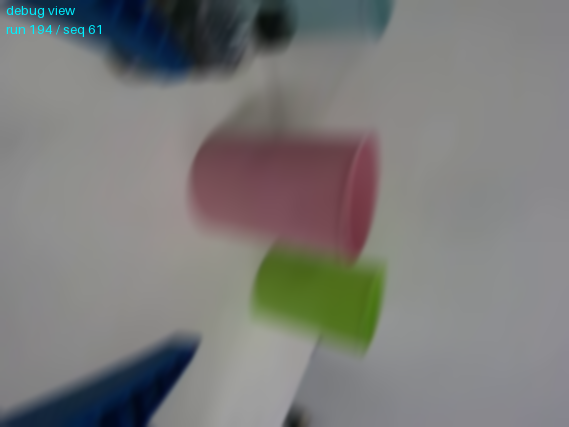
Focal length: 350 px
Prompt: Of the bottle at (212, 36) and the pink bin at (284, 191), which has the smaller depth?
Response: bottle

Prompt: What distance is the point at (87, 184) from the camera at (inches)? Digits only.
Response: 12.9

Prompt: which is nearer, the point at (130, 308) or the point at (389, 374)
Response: point at (130, 308)

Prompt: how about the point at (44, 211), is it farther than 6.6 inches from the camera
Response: yes

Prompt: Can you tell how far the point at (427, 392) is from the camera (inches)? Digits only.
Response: 38.7

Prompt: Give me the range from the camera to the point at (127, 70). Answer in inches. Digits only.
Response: 13.8

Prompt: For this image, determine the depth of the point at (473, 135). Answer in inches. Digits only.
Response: 20.9

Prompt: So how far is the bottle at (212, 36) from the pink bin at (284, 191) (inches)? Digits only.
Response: 7.1

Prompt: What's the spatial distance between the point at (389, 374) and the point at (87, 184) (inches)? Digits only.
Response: 38.5

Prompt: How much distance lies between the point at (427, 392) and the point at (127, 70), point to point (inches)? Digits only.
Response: 42.2

